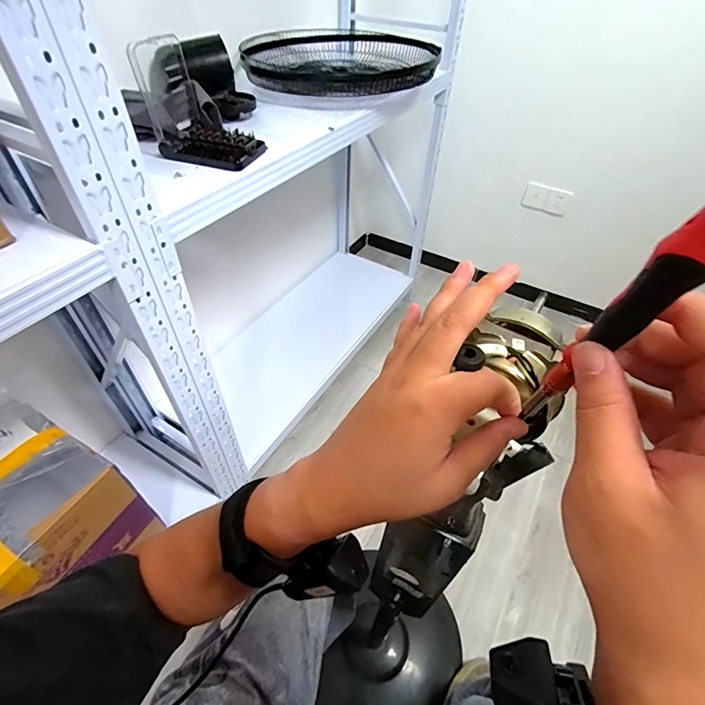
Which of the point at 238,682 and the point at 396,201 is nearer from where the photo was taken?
the point at 238,682

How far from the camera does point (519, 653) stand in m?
0.203

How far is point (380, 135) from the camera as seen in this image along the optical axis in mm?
1728

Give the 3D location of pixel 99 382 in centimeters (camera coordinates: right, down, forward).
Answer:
(-66.6, 7.9, 106.4)

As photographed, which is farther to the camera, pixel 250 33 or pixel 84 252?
pixel 250 33

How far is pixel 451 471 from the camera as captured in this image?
0.216 metres

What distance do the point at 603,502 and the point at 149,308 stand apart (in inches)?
25.92

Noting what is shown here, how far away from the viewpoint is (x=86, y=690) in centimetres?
23.8

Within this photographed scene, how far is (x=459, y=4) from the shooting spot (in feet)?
3.806

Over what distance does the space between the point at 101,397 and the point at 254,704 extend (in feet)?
2.954

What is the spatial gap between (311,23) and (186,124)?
85.5 centimetres

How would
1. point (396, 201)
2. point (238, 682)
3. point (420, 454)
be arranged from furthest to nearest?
point (396, 201), point (238, 682), point (420, 454)

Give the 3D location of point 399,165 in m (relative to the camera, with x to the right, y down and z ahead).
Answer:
(0.213, -0.848, 1.828)

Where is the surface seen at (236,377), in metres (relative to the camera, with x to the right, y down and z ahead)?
(-0.454, 0.097, 1.584)

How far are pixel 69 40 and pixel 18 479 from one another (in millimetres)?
735

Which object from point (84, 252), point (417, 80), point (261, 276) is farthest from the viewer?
point (261, 276)

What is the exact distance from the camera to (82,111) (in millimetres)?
463

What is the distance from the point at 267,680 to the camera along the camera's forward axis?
48.3 centimetres

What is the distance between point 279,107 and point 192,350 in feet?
1.904

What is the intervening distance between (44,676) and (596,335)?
34.1 cm

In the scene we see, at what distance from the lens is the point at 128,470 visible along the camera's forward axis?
1.252 meters

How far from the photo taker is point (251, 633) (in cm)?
51.1

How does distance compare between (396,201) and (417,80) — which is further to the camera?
(396,201)
